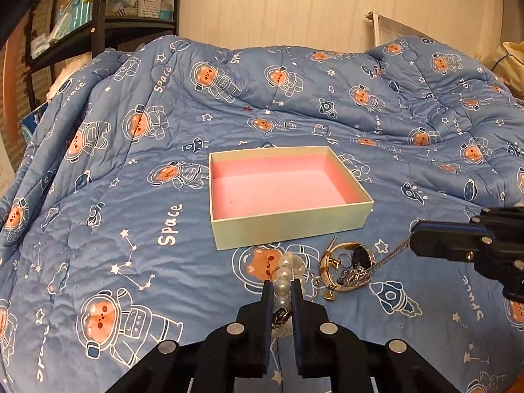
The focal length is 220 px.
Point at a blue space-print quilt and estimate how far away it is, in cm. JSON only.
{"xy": [106, 263], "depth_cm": 21.3}
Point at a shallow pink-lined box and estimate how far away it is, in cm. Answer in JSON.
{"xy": [272, 194], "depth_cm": 33.3}
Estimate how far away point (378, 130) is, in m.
0.552
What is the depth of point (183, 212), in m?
0.286
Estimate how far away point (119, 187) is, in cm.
30.5
